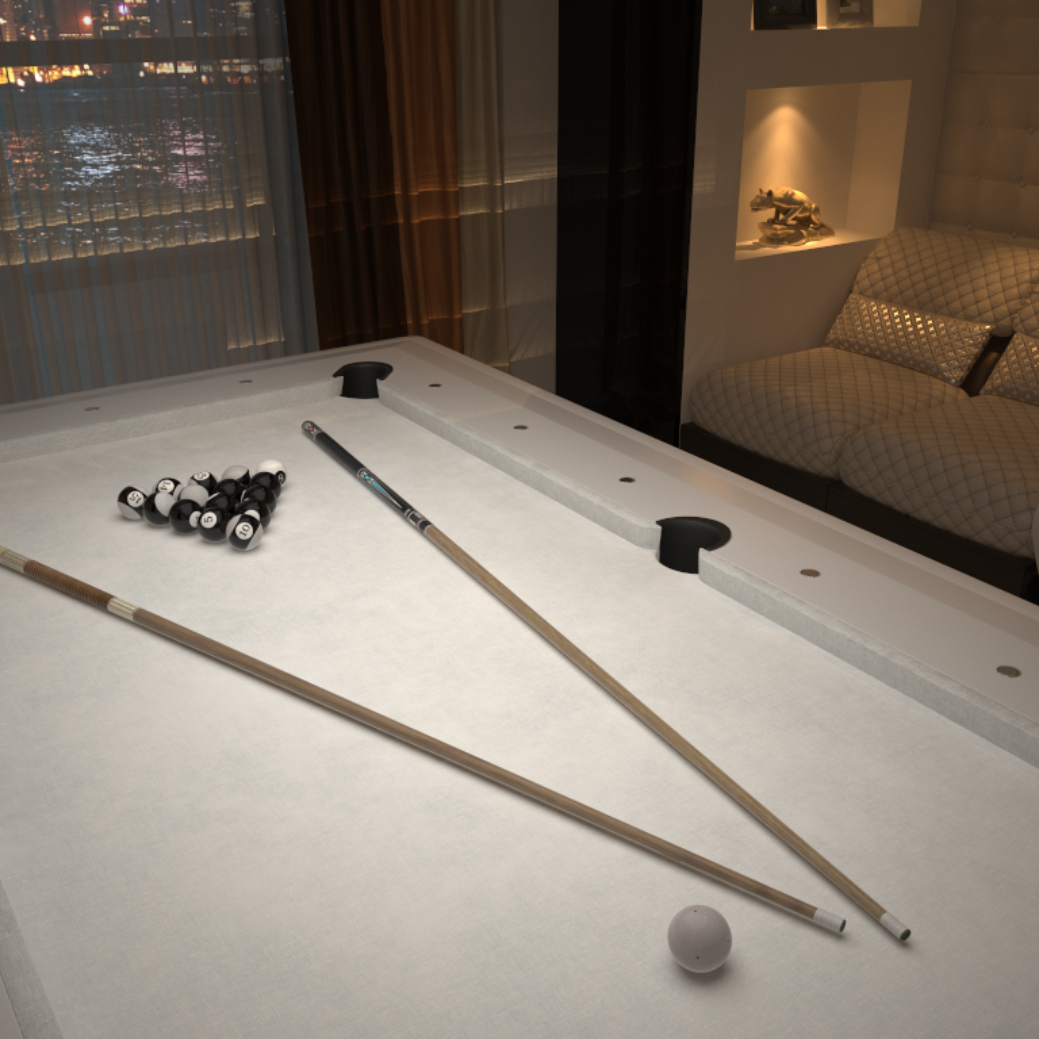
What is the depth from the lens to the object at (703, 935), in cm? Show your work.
Edge pixels: (699, 904), (699, 973)
Actual size across the line of sight ≈ 6.1 cm
Size in pixels = 973 − 904 = 69 px
Focal length ≈ 1200 px
Depth = focal length × actual size ÷ size in pixels = 1200 × 6.1 ÷ 69 = 106.1 cm
